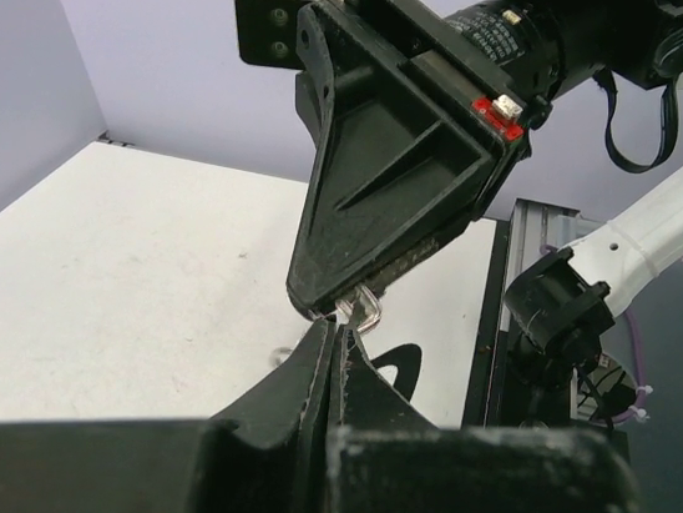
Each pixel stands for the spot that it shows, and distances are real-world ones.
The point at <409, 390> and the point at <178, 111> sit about twenty-four inches from each other.
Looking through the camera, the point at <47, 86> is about thirty-one inches away.
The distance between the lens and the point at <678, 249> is fifteen inches.
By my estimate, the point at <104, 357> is twenty-one inches from the camera.
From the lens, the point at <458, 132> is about seven inches away.
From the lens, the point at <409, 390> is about twenty inches away.
